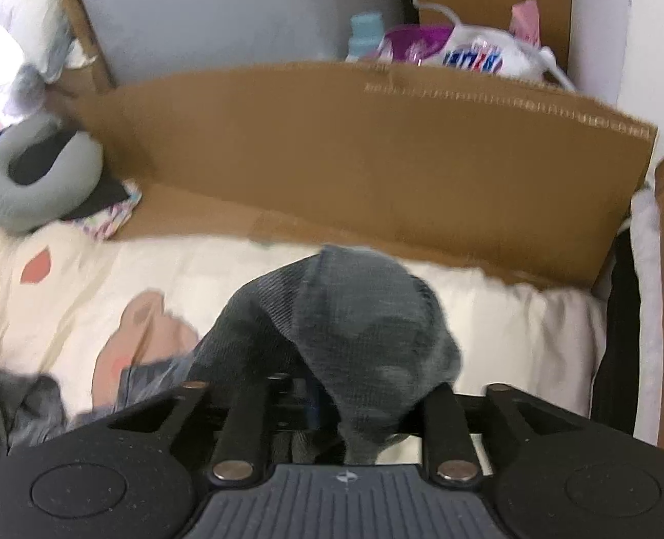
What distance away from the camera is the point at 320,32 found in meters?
0.363

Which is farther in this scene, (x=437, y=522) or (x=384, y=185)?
(x=384, y=185)

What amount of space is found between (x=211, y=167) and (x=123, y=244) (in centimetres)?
17.8

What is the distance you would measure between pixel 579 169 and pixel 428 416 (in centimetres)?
25.3

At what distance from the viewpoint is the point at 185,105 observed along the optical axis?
17.63 inches

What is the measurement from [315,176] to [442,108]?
0.184 m

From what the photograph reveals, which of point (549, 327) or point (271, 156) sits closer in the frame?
point (549, 327)

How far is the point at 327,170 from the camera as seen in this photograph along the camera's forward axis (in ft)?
1.319

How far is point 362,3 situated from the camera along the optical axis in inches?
15.38

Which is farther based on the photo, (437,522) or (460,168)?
(460,168)

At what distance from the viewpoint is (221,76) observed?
376mm

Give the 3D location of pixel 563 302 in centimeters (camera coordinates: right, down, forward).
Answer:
(21.5, 3.1, 30.3)

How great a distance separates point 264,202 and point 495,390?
457 millimetres

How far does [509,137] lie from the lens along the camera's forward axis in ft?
0.829

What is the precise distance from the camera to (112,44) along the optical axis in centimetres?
46.7

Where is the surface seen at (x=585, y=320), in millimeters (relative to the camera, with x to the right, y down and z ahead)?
(229, 48, 284)

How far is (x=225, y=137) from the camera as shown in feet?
1.491
